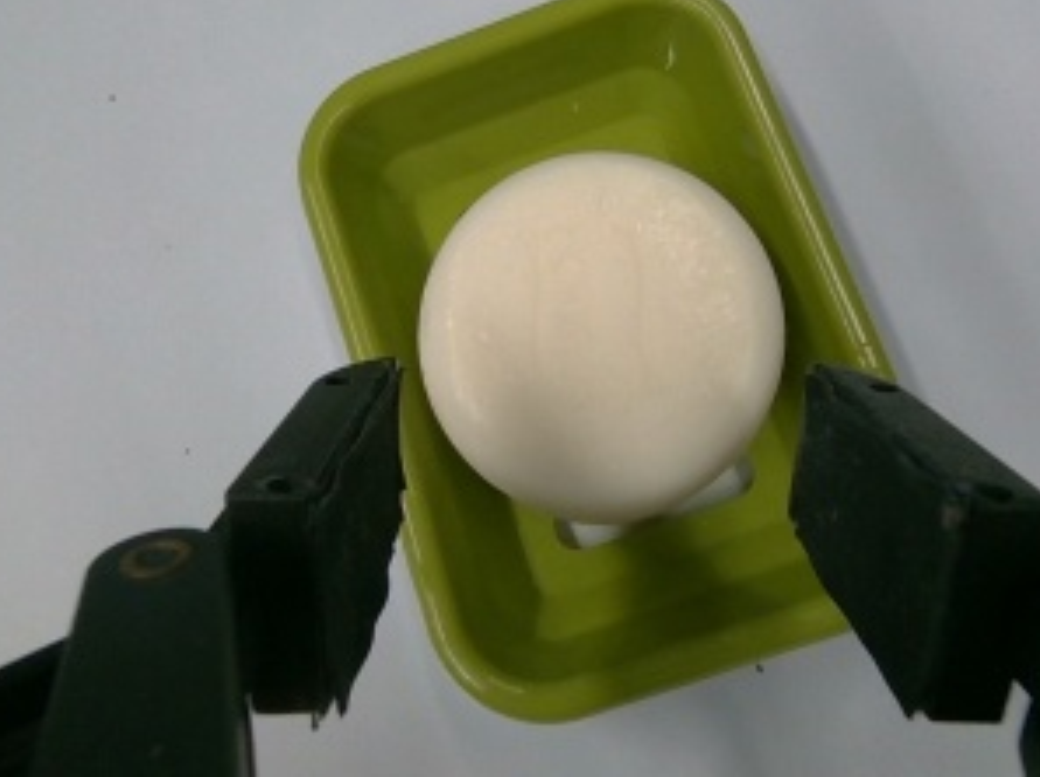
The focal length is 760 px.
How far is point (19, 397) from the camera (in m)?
0.19
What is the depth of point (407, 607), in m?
0.17
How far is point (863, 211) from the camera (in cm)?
17.3
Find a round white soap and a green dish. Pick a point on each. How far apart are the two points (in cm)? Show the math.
Round white soap: pixel (600, 330), depth ≈ 12.8 cm
Green dish: pixel (572, 628), depth ≈ 14.8 cm
Difference in the image plane ≈ 5.7 cm
Depth difference = 14.8 − 12.8 = 2.0 cm
Distance = √(difference in the image plane² + depth difference²) = √(5.7² + 2.0²) = 6.0 cm
